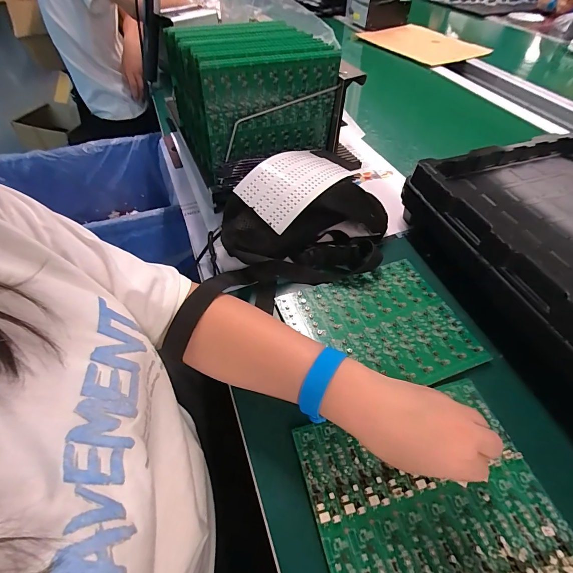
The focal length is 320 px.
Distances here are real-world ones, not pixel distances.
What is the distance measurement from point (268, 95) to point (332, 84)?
98 millimetres

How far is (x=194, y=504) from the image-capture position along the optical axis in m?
0.303

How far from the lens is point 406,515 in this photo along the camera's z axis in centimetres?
27.3

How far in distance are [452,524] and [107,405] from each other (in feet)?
0.952

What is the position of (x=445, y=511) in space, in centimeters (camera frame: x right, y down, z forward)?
(13.4, 19.1, 27.5)

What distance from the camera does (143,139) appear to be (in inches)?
39.38

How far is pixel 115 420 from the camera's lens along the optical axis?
23.3 centimetres

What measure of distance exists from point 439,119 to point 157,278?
1006mm

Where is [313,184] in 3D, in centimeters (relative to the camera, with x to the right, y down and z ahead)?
(3.5, -13.5, 42.7)

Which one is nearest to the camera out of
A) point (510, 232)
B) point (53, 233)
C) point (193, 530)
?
point (53, 233)

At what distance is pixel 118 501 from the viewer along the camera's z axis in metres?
0.221

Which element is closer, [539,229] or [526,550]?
[526,550]

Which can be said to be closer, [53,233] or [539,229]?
[53,233]

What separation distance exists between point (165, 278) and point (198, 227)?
0.746 feet

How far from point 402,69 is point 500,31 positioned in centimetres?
75.6

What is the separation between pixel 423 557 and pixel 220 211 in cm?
49.8

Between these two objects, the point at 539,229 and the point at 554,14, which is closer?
the point at 539,229

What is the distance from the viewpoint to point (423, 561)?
0.834 ft

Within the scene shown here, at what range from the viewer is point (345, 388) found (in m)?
0.265

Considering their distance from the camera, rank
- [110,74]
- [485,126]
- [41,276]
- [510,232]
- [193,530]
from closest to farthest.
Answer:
[41,276]
[193,530]
[510,232]
[485,126]
[110,74]

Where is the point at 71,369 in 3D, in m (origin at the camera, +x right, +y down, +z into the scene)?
(-0.147, 0.057, 0.222)

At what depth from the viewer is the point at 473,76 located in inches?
36.46

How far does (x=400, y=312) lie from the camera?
1.314 ft
